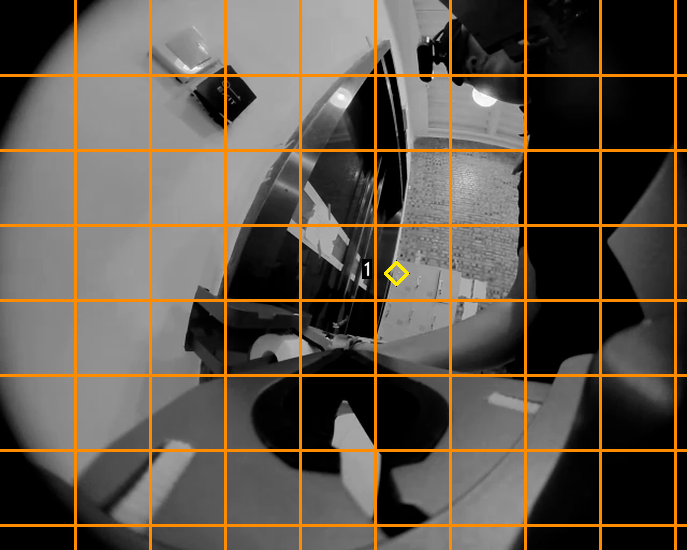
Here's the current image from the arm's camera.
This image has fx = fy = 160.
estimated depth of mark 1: 217 centimetres
